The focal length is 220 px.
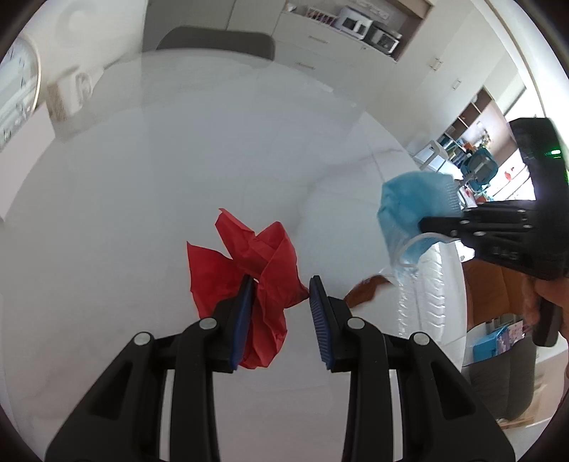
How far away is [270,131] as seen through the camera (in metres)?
0.371

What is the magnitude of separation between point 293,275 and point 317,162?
289 mm

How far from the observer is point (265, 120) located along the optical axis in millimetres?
385

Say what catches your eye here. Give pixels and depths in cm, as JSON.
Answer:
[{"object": "white counter", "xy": [160, 177], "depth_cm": 25.0}, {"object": "brown scrap", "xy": [366, 288], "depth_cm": 24.7}]

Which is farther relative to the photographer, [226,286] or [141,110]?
[141,110]

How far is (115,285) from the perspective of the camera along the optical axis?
0.172 meters

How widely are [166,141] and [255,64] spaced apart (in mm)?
500

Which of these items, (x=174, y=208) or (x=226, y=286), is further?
(x=174, y=208)

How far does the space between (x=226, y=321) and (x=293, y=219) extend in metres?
0.213

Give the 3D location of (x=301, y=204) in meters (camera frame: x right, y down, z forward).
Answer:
(0.030, -0.037, 0.303)

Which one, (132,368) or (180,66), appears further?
(180,66)

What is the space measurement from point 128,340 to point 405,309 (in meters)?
0.351

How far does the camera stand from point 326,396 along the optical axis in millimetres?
184

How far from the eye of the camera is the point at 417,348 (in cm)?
5.8

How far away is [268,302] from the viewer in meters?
0.114

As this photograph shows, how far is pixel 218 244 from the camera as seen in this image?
235mm

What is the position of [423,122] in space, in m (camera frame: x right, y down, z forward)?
(1.716, -1.312, 1.981)

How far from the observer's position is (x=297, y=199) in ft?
1.002
